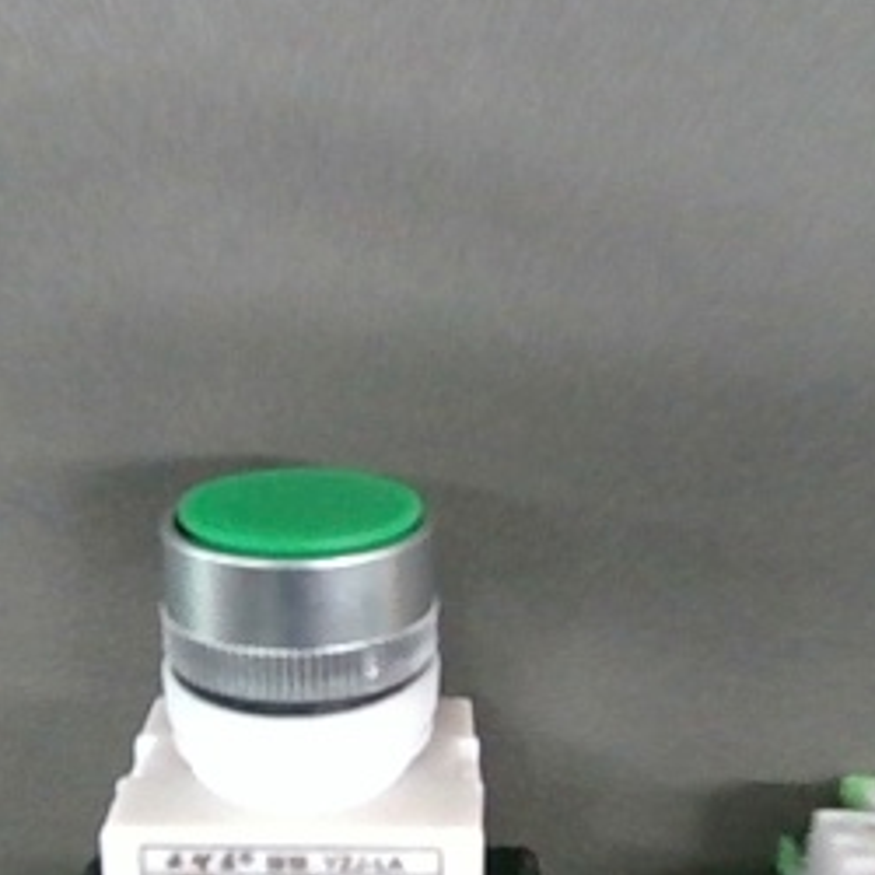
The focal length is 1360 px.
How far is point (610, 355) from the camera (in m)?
0.151
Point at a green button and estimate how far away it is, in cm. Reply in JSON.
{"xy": [285, 512], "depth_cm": 13.9}
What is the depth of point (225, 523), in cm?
13.6
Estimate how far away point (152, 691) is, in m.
0.163
